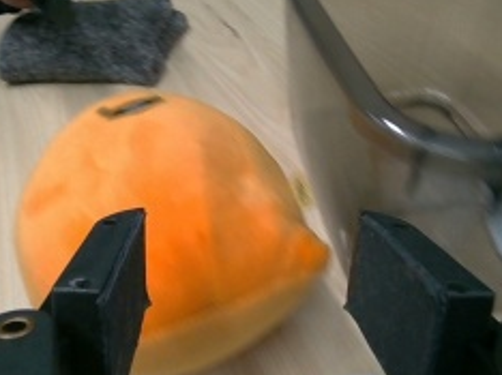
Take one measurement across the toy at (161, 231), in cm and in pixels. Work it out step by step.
True size ~ 12.9 cm
Endpoints: (47, 150), (283, 318)
Apparent size = sqrt((283 - 47)**2 + (318 - 150)**2) = 290 px
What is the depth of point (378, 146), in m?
0.149
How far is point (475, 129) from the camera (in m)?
0.332
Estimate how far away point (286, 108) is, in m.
0.372
